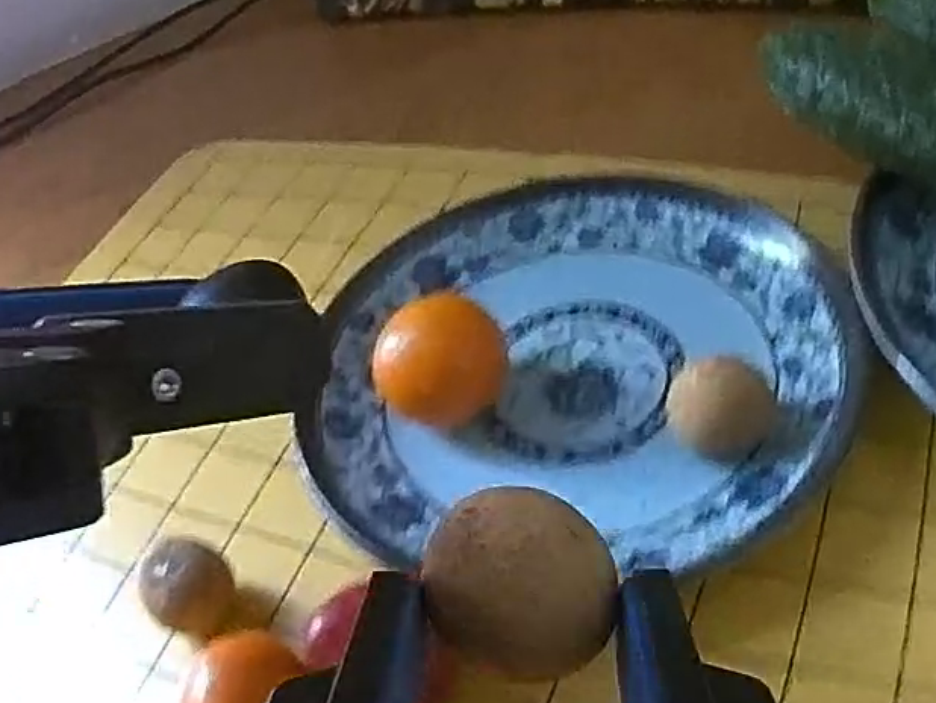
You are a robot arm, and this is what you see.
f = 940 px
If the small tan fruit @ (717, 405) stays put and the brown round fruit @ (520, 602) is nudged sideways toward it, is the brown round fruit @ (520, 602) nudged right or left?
right
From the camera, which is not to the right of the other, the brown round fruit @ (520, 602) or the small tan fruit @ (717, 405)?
the brown round fruit
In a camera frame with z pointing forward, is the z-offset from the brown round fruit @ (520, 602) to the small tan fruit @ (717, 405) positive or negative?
positive
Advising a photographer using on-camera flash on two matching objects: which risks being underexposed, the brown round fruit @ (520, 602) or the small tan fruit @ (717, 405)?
the small tan fruit
